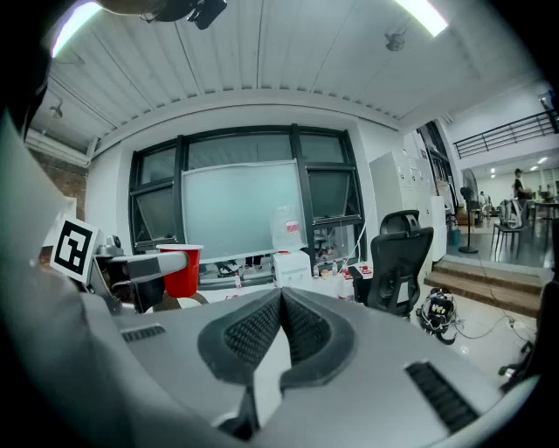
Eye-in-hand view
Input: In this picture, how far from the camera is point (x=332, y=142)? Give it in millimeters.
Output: 1997 millimeters
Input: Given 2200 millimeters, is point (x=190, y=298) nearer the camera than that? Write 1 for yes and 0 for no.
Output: 1
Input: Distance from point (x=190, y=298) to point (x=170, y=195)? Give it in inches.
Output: 53.7 inches
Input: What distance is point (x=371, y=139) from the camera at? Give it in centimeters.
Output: 163.8 centimeters
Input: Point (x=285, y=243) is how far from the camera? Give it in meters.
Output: 1.164 meters
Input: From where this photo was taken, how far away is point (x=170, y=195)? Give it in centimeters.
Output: 148.7 centimeters
